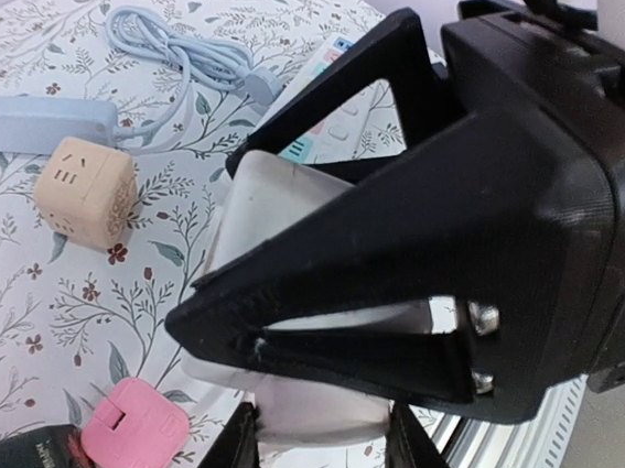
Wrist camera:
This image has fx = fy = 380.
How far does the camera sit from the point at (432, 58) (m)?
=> 0.534
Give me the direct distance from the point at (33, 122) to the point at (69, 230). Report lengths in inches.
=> 3.9
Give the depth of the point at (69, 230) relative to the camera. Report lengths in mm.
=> 231
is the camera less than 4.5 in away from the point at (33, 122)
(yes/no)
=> No
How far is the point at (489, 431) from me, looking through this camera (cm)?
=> 28.0
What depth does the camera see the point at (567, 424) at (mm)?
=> 305
